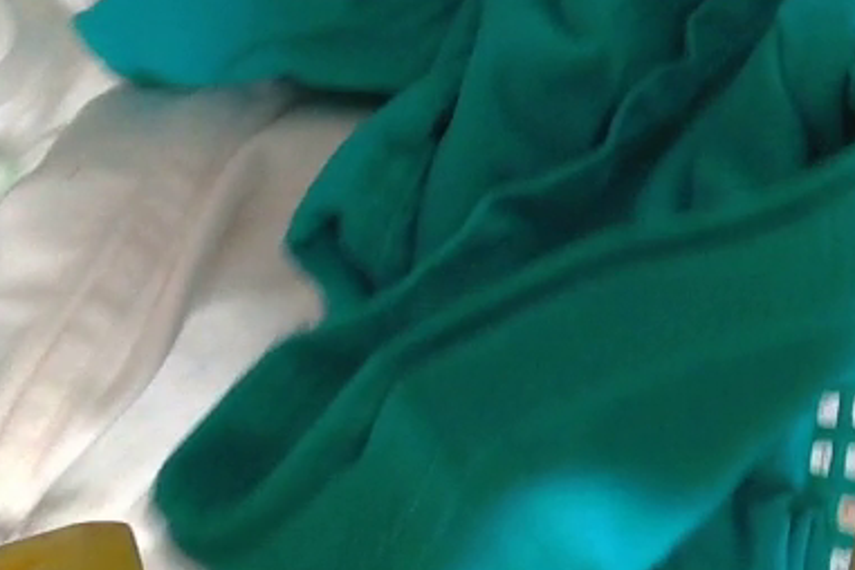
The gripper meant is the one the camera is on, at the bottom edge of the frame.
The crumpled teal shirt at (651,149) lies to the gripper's right.
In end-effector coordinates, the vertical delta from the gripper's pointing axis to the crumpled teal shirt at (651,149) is 2.0 cm up.
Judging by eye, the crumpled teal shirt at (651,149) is 15.0 cm from the camera.
